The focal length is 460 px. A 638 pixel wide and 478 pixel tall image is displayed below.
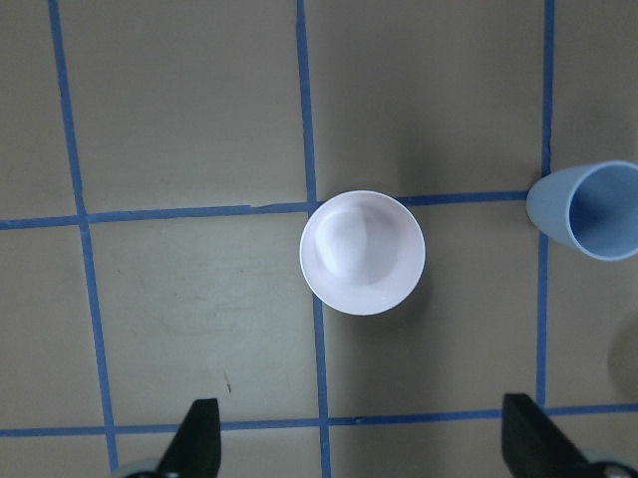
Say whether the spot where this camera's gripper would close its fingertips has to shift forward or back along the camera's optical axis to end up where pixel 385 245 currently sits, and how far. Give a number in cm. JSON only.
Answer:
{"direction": "forward", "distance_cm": 31.8}

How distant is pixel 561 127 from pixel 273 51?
29.7 cm

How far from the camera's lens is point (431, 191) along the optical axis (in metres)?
0.47

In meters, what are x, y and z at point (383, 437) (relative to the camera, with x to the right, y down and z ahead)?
(0.069, 0.219, 0.514)

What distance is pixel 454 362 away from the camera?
50.1cm

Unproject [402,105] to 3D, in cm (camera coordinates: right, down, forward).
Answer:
(8.0, -13.5, 46.0)

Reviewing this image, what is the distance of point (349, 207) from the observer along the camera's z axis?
0.47m

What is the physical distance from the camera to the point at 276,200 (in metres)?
0.48

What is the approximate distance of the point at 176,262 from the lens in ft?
1.59

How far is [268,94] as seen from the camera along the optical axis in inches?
18.09

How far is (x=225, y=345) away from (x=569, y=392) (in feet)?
1.24

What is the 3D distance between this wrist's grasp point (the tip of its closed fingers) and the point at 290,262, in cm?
33.0

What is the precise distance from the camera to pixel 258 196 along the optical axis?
475 mm

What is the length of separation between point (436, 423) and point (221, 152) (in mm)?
373

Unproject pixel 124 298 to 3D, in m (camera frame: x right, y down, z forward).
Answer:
(-0.210, 0.061, 0.493)

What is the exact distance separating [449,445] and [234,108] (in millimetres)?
431

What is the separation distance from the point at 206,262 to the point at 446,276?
25.2cm

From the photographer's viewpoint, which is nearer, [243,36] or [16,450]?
[243,36]

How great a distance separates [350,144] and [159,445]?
0.39 metres

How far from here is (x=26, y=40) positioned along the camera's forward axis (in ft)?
1.49

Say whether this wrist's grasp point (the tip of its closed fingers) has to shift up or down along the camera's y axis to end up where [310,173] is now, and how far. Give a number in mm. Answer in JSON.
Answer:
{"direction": "up", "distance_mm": 126}

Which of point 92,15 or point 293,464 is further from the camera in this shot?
point 293,464

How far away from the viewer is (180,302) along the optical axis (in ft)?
1.62

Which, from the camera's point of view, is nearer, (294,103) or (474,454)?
(294,103)

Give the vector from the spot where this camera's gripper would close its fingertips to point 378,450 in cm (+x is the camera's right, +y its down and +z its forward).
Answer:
(5.1, 17.7, 35.7)
